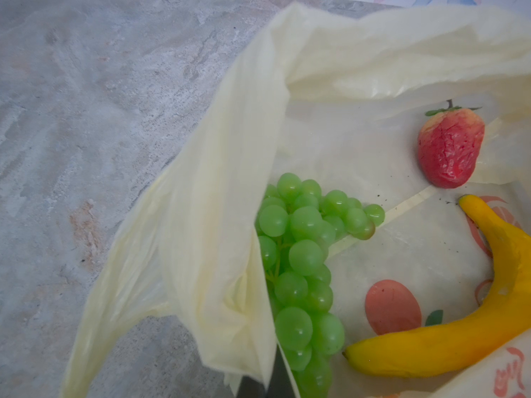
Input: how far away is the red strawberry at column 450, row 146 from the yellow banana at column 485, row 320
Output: 13.8 cm
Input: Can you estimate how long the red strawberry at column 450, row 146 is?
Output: 7.2 cm
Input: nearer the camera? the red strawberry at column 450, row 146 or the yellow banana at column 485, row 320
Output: The yellow banana
